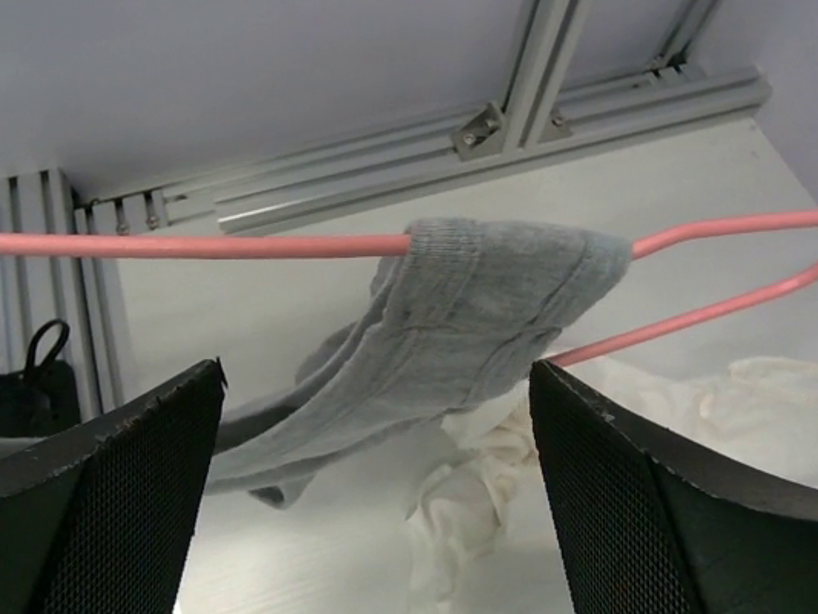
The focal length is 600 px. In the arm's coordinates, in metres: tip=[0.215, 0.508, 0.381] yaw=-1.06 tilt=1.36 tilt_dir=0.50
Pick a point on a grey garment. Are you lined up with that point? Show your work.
Grey garment: pixel (459, 316)
Going straight down, the gripper lands at: (371, 372)
Error right in the picture ≈ 0.018 m
Error up in the picture ≈ 0.006 m
Picture right, in the arm's axes = (cos(yaw), sin(yaw)) = (cos(-1.06), sin(-1.06)) = (0.489, -0.872)
Picture up, in the arm's axes = (-sin(yaw), cos(yaw)) = (0.872, 0.489)
Move = error right × picture right + error up × picture up = 0.018 × (0.489, -0.872) + 0.006 × (0.872, 0.489) = (0.014, -0.013) m
Goal = tip + move = (0.215, 0.508) + (0.014, -0.013) = (0.229, 0.495) m
Distance to move = √(0.014² + (-0.013)²) = 0.019 m
Lined up (within 0.02 m)? 0.019 < 0.02, so yes
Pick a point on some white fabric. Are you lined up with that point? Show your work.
White fabric: pixel (794, 419)
Going straight down, the gripper lands at: (371, 372)
Error right in the picture ≈ 0.342 m
Error up in the picture ≈ 0.077 m (measured parallel to the ground, though from here the point appears below the landing spot)
Picture right, in the arm's axes = (cos(yaw), sin(yaw)) = (cos(-1.06), sin(-1.06)) = (0.489, -0.872)
Picture up, in the arm's axes = (-sin(yaw), cos(yaw)) = (0.872, 0.489)
Move = error right × picture right + error up × picture up = 0.342 × (0.489, -0.872) + 0.077 × (0.872, 0.489) = (0.234, -0.261) m
Goal = tip + move = (0.215, 0.508) + (0.234, -0.261) = (0.449, 0.247) m
Distance to move = √(0.234² + (-0.261)²) = 0.351 m
Lined up (within 0.02 m)? 0.351 ≥ 0.02, so no
